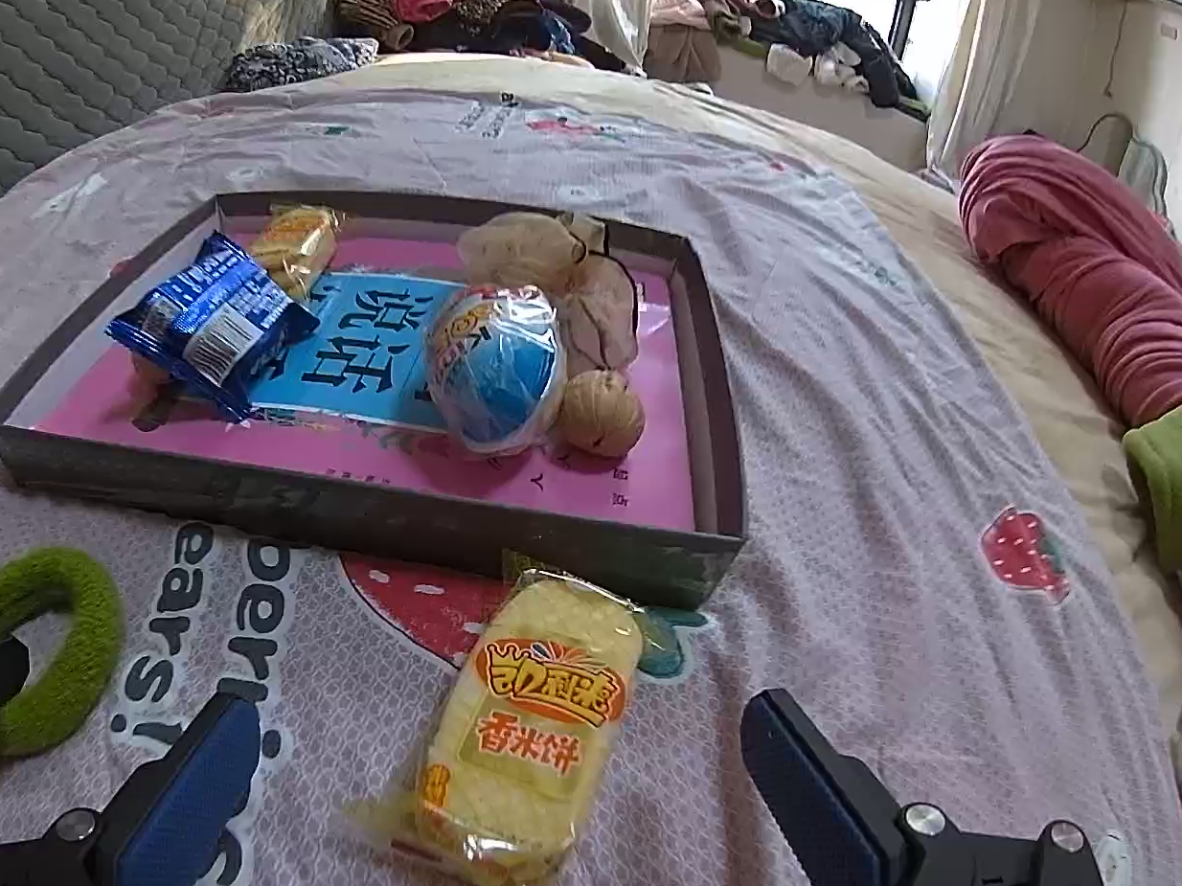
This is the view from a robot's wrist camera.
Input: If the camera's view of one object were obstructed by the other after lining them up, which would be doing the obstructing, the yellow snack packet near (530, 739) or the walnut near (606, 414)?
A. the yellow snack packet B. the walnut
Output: A
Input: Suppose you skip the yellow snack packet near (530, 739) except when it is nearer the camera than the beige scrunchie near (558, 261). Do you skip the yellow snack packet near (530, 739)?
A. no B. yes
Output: A
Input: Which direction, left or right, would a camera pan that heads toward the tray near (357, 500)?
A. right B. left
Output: B
